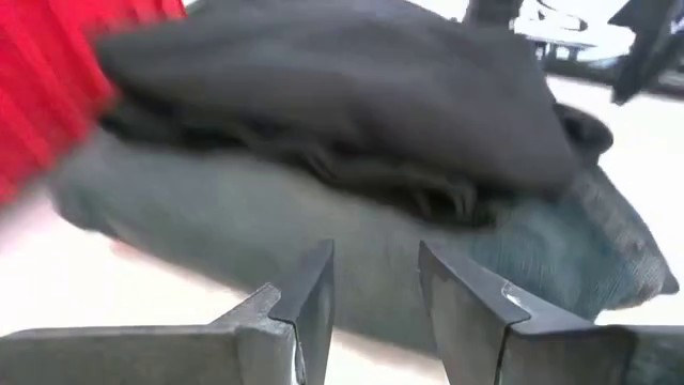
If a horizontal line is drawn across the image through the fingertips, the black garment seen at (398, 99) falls above it.
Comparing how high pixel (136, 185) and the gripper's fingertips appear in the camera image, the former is higher.
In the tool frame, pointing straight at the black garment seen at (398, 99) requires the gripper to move up.
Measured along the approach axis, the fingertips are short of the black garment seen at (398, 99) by 6.7 centimeters.
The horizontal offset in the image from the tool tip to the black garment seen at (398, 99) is 1.4 centimeters right.
